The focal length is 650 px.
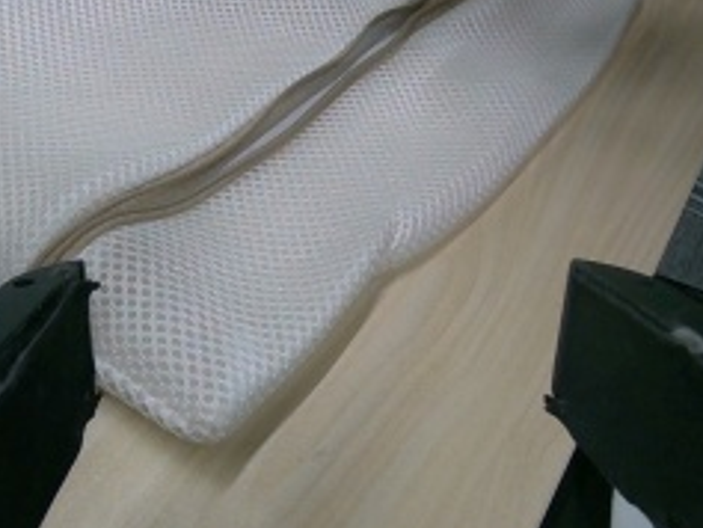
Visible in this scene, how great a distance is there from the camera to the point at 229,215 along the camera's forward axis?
226 millimetres

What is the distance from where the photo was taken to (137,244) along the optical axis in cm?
20.9

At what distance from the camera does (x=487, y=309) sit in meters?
0.23

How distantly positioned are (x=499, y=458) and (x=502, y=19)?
8.85 inches

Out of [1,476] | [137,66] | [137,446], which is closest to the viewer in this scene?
[1,476]

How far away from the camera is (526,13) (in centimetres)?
33.3

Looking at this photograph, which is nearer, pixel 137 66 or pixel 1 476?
pixel 1 476

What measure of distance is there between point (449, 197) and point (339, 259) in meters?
0.06

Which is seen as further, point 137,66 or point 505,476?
point 137,66

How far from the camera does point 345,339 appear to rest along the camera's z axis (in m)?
0.21

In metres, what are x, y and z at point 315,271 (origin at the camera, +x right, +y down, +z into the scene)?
(-0.013, 0.002, 0.217)

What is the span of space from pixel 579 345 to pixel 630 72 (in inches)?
10.89

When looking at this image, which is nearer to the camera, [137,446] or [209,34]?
[137,446]

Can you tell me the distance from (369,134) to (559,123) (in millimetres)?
89

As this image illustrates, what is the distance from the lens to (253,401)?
0.18 metres

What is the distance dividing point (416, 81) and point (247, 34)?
0.262ft

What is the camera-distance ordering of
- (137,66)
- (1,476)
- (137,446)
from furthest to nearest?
1. (137,66)
2. (137,446)
3. (1,476)

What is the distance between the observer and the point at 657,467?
82 millimetres

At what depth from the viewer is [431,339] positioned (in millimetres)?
214

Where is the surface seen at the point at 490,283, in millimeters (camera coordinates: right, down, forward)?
(48, 7, 233)

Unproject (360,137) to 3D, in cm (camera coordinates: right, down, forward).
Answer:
(0.3, -5.1, 26.3)

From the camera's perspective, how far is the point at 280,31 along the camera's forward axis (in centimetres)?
29.4
